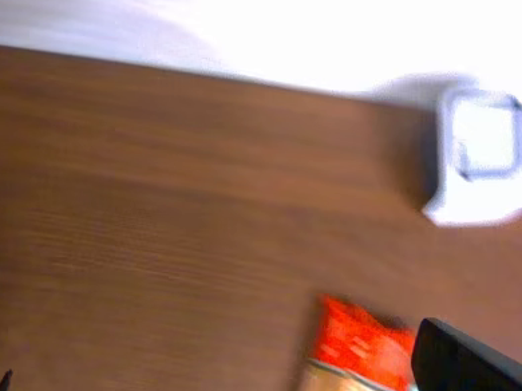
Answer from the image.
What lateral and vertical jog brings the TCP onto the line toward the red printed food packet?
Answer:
Move 14.0 cm right and 25.3 cm down to align with the red printed food packet.
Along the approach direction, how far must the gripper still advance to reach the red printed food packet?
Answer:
Close to 20.8 cm.
